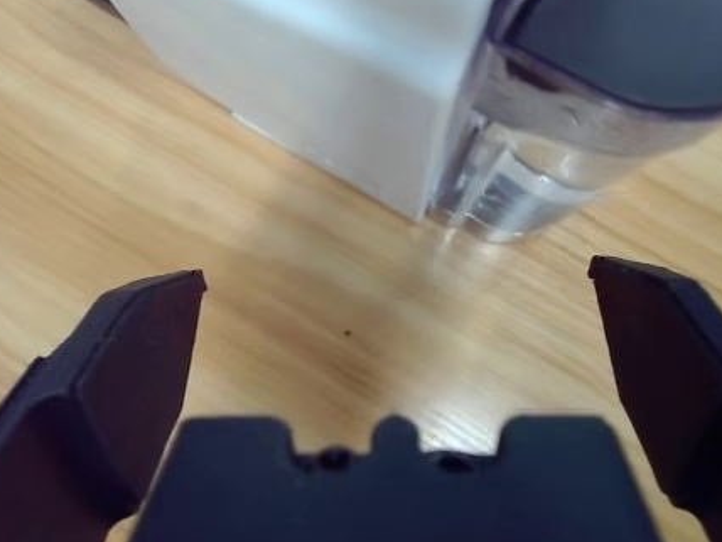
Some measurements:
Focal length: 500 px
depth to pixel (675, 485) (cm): 8
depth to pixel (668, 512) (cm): 24
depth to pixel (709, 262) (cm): 27
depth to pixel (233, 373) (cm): 28
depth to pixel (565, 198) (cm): 19
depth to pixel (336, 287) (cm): 28
